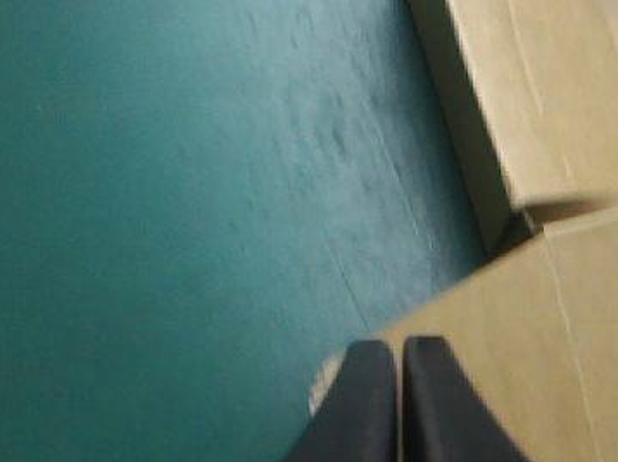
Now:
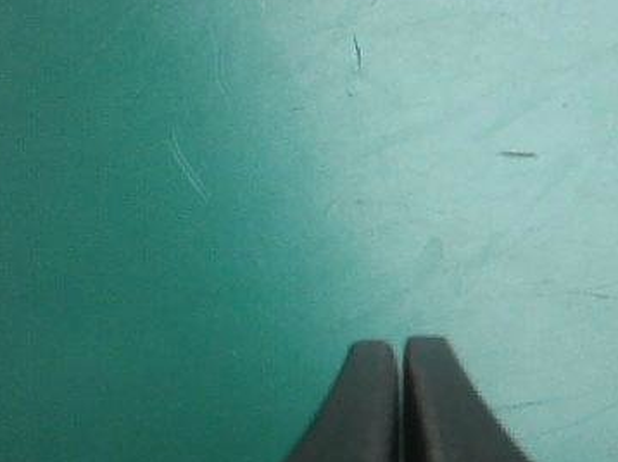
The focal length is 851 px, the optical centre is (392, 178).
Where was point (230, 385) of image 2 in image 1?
out of view
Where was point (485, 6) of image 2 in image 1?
out of view
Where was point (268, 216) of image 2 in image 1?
out of view
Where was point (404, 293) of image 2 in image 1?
out of view
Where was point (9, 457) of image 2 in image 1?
out of view
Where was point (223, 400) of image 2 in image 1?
out of view
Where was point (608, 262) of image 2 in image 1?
out of view
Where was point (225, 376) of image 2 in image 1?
out of view
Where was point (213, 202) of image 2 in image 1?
out of view
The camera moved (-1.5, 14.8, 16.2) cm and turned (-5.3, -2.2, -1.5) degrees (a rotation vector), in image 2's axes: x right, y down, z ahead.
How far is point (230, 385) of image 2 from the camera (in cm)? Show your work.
In image 1: out of view, so can't triangulate
Depth ~ 20.1 cm
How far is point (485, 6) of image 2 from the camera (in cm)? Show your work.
In image 1: out of view, so can't triangulate
Depth ~ 22.2 cm
